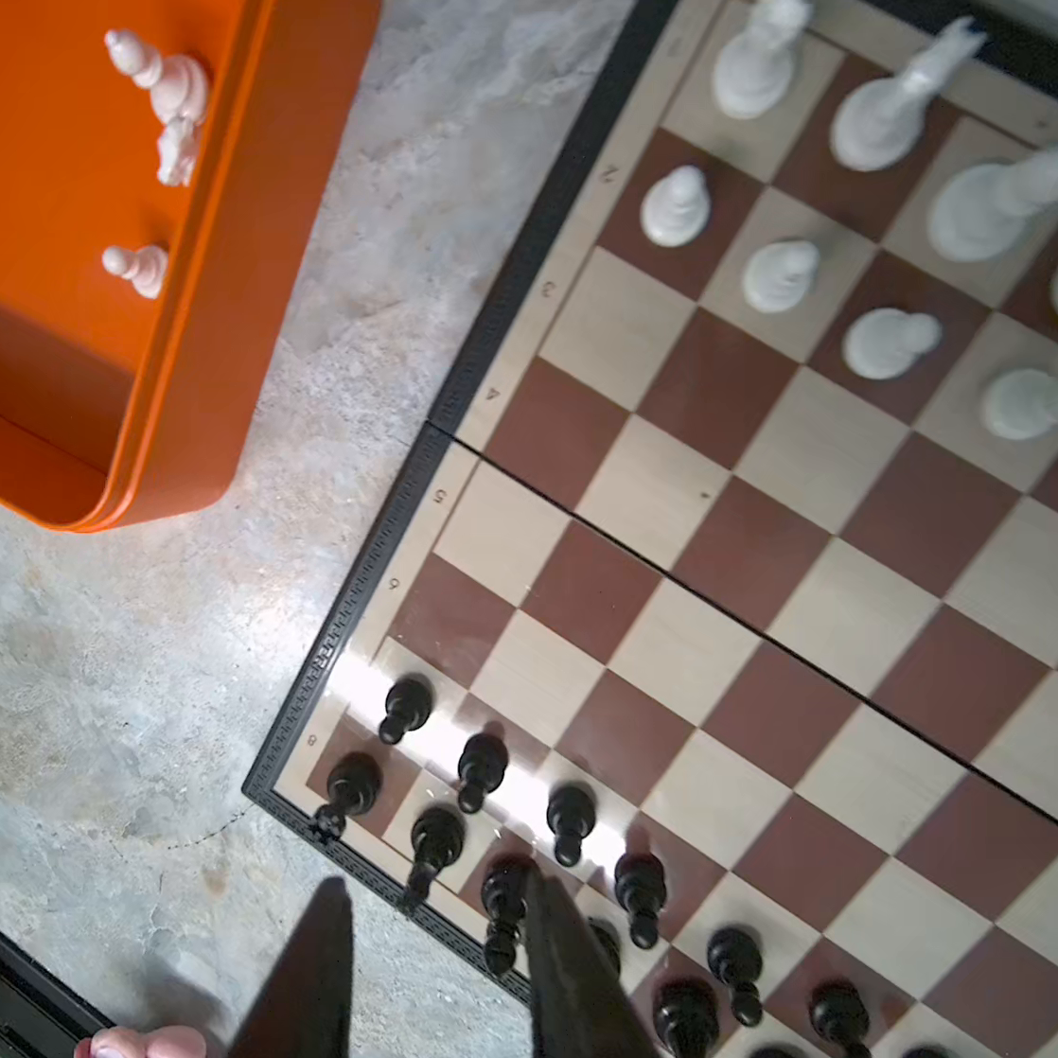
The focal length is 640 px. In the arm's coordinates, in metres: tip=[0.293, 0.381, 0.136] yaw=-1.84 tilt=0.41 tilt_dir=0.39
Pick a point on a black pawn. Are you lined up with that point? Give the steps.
Black pawn: at (735, 961)
Spot straight below the gripper: (520, 667)
Error right in the image ≈ 0.066 m
Error up in the image ≈ -0.078 m
Image right, in the arm's axes = (cos(yaw), sin(yaw)) = (cos(-1.84), sin(-1.84)) = (-0.266, -0.964)
Image up, in the arm's axes = (-sin(yaw), cos(yaw)) = (0.964, -0.266)
Move = error right * image right + error up * image up = 0.066 * (-0.266, -0.964) + (-0.078) * (0.964, -0.266) = (-0.093, -0.043) m
New position = tip + move = (0.293, 0.381) + (-0.093, -0.043) = (0.200, 0.338) m
Distance to move = sqrt((-0.093)^2 + (-0.043)^2) = 0.102 m
Lined up (within 0.02 m)? 0.102 >= 0.02, so no
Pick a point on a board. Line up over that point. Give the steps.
Board: at (931, 704)
Spot straight below the gripper: (520, 667)
Error right in the image ≈ 0.111 m
Error up in the image ≈ 0.000 m
Image right, in the arm's axes = (cos(yaw), sin(yaw)) = (cos(-1.84), sin(-1.84)) = (-0.266, -0.964)
Image up, in the arm's axes = (-sin(yaw), cos(yaw)) = (0.964, -0.266)
Move = error right * image right + error up * image up = 0.111 * (-0.266, -0.964) + 0.000 * (0.964, -0.266) = (-0.030, -0.107) m
New position = tip + move = (0.293, 0.381) + (-0.030, -0.107) = (0.263, 0.274) m
Distance to move = sqrt((-0.030)^2 + (-0.107)^2) = 0.111 m
Lined up already (within 0.02 m)? 0.111 >= 0.02, so no
